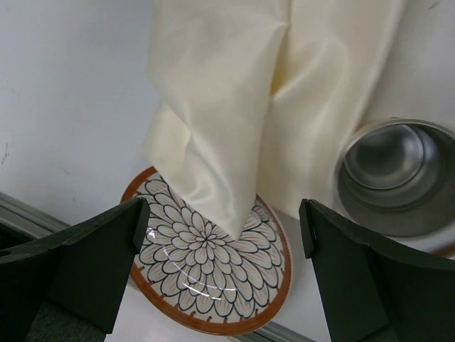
Is the cup @ [394, 174] less than 20 cm away from the gripper tips or not? (Y/N)
Y

Figure out the distance from the fingertips to the cloth @ [235, 107]. Measure in cm.
10.9 cm

Determine the left-right offset of the plate @ [199, 278] from the fingertips. Measure in cm.
Left by 3.6 cm

How far forward until the jaws are level with the plate @ [199, 278] (cm)?
3.5 cm

